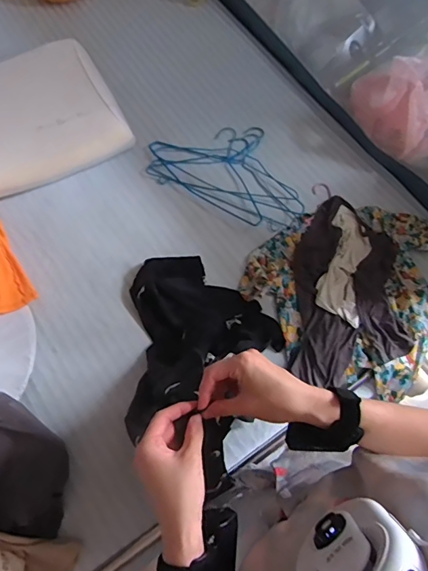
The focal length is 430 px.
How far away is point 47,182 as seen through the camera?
3.570 feet

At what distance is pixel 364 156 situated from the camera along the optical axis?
1.150 metres

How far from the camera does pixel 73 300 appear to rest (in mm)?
970

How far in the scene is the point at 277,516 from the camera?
48.1cm

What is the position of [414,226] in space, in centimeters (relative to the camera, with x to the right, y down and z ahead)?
(48.5, -14.1, 103.6)

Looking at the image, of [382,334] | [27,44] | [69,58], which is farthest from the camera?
[27,44]

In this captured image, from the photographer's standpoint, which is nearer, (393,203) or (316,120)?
(393,203)

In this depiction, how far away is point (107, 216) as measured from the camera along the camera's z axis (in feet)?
3.500

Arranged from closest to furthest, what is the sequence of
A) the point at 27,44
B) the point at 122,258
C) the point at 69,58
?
1. the point at 122,258
2. the point at 69,58
3. the point at 27,44

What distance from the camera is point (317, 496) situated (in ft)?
1.368

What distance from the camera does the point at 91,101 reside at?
1.086m

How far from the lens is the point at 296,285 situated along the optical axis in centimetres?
97.2

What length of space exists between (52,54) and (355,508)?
48.41 inches

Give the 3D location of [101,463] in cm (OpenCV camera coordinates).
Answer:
(-22.1, 34.8, 84.1)

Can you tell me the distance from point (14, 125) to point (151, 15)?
23.50 inches

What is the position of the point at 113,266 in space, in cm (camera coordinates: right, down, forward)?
(-23.7, -4.4, 101.0)

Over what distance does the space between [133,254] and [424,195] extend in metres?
0.737

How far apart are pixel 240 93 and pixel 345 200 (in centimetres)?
44.9

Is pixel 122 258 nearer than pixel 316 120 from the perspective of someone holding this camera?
Yes

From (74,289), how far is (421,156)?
34.83 inches

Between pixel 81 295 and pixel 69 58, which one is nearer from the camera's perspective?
pixel 81 295

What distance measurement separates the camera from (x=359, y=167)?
113.2 centimetres

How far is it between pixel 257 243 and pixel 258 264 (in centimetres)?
6.9
